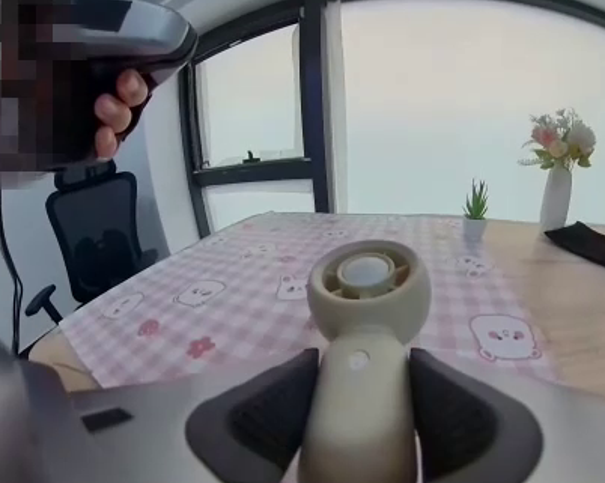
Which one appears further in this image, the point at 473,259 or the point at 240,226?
the point at 240,226

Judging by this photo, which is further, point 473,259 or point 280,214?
point 280,214

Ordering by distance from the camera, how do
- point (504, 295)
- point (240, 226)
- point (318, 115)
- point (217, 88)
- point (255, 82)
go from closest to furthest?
1. point (504, 295)
2. point (240, 226)
3. point (318, 115)
4. point (255, 82)
5. point (217, 88)

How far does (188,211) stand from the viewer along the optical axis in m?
1.505

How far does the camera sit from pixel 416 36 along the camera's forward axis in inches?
28.62

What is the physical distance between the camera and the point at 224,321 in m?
0.313

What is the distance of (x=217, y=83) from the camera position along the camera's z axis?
1.245 metres

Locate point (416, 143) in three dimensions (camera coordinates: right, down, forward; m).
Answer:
(0.505, -0.462, 0.908)

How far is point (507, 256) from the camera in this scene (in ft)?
1.085

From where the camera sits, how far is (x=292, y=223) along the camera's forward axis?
72.8 cm

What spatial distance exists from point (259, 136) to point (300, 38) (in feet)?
1.814

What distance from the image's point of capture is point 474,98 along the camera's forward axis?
0.711 m

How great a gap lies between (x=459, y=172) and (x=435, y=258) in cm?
75.4

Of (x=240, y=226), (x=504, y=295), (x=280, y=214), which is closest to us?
(x=504, y=295)

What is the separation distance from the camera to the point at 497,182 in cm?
78.6

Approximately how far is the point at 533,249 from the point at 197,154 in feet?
5.671

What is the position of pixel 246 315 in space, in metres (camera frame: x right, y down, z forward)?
(-0.081, 0.102, 0.320)

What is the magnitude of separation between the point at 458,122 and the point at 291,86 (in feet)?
2.766

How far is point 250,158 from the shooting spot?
4.319 ft

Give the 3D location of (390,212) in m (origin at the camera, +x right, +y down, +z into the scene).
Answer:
(0.441, -0.148, 1.085)

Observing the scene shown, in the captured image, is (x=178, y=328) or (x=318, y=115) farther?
(x=318, y=115)

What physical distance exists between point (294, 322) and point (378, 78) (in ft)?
3.593

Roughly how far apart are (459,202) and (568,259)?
28.00 inches
